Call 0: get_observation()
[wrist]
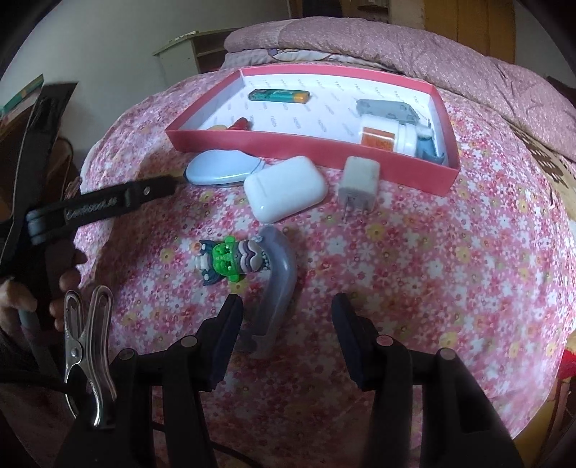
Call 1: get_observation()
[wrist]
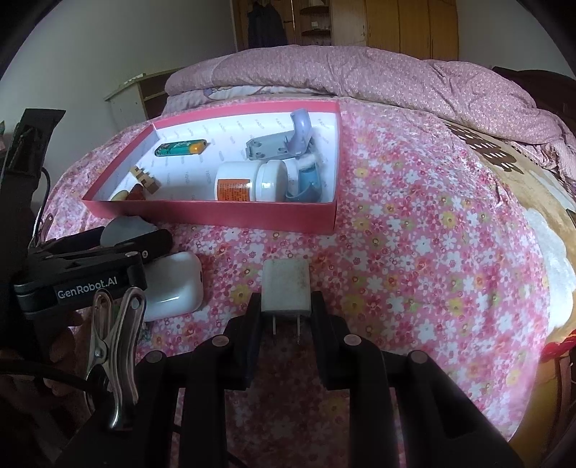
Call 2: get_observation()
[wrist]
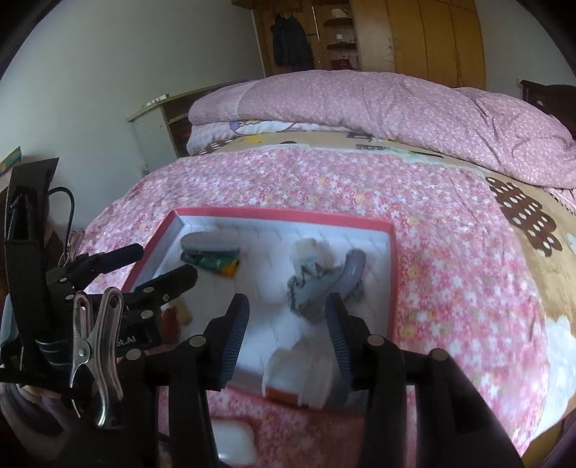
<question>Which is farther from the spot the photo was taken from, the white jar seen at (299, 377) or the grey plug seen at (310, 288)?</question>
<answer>The grey plug is further away.</answer>
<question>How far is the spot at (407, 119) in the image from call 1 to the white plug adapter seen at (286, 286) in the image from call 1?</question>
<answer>My estimate is 16.5in.</answer>
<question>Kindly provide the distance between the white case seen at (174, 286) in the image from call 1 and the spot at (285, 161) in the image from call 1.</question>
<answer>Just about 5.8in.</answer>
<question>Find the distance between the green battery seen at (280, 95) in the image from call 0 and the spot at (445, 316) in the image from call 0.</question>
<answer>About 10.8in apart.</answer>
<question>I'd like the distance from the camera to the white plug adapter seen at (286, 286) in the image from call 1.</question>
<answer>Its depth is about 4.3in.</answer>
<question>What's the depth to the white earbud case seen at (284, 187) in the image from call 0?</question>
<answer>Its depth is about 5.7in.</answer>
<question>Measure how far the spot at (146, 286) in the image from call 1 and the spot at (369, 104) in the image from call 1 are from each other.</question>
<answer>It comes to 20.8in.</answer>
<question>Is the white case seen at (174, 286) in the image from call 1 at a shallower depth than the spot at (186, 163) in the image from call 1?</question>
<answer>Yes</answer>
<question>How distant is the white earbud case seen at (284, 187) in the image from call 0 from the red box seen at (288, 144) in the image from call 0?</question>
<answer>I get 1.7in.</answer>
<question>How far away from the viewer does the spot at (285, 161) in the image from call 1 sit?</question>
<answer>The spot at (285, 161) in the image from call 1 sits about 7.9in away.</answer>
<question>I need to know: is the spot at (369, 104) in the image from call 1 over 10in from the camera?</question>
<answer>Yes</answer>
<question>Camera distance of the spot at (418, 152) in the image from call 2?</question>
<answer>Somewhere near 18.3in.</answer>
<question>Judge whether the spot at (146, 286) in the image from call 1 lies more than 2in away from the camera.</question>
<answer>Yes</answer>
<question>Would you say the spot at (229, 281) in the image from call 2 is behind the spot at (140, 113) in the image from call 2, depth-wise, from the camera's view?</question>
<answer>No</answer>
